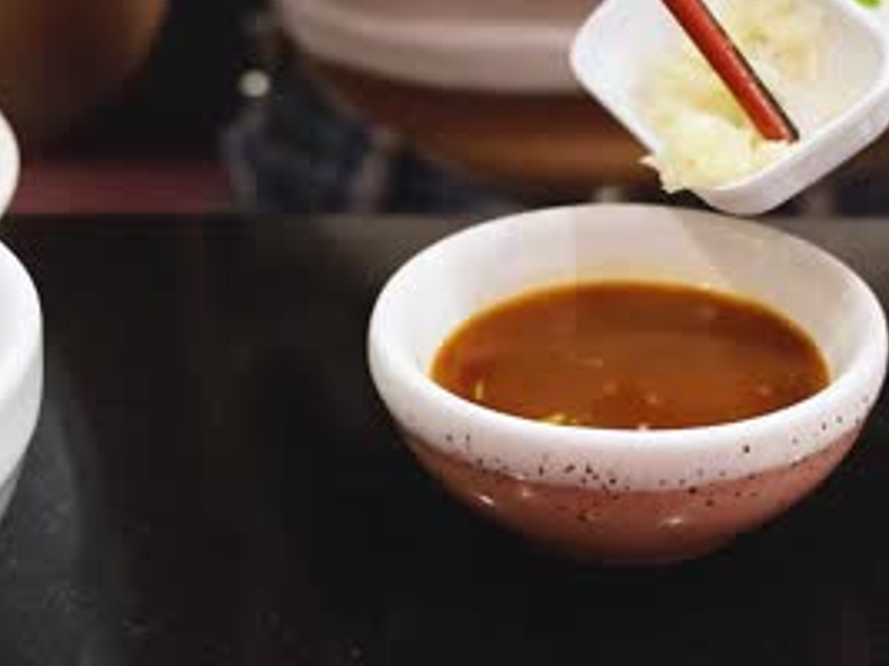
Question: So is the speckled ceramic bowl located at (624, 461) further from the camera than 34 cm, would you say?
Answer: Yes.

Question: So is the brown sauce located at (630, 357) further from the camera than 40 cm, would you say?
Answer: Yes.

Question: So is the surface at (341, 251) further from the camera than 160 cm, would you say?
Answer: No.

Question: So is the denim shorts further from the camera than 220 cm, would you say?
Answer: No.

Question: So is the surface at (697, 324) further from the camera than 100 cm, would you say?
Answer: No.

